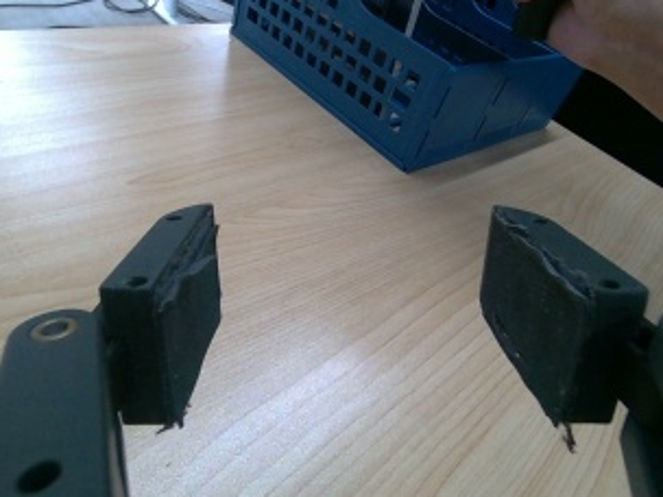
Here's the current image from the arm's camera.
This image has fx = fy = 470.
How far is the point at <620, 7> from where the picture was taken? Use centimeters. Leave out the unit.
27.3
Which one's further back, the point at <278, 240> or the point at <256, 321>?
point at <278, 240>
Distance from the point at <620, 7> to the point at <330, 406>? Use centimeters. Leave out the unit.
27.6
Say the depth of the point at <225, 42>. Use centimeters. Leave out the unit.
45.7
